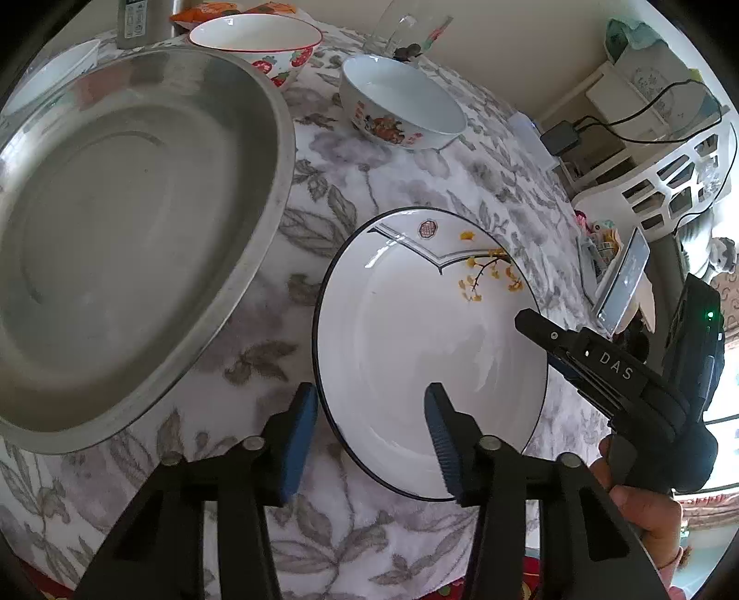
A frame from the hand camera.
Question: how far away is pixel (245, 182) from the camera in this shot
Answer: 118 millimeters

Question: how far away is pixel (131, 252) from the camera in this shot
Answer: 106 millimeters

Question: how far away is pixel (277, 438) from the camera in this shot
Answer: 80 millimeters

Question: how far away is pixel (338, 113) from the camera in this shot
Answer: 202 millimeters

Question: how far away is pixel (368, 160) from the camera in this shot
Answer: 199 millimeters

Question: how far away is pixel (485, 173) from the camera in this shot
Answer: 265 millimeters

